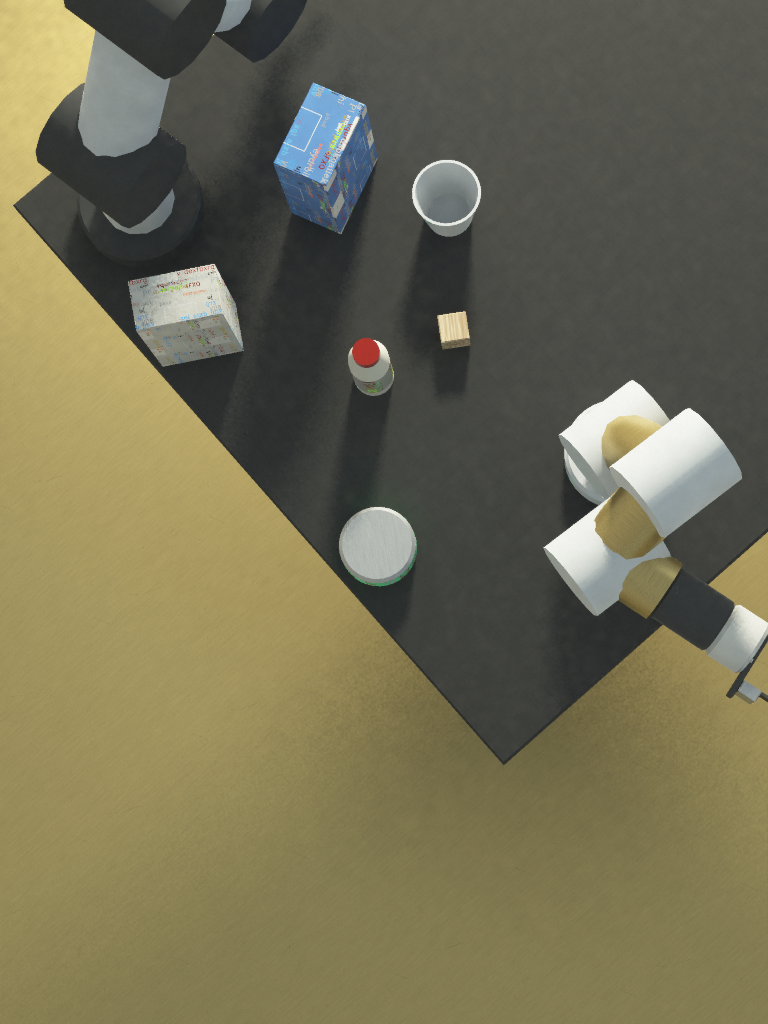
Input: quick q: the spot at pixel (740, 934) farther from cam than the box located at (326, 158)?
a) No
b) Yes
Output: b
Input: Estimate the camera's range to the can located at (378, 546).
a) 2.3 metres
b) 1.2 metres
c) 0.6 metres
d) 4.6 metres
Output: a
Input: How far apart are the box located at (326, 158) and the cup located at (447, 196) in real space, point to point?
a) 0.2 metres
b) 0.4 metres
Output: a
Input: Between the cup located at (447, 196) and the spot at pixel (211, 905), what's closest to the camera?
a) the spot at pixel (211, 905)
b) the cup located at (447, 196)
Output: b
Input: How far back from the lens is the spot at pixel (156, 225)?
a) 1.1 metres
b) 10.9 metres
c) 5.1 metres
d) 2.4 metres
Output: d
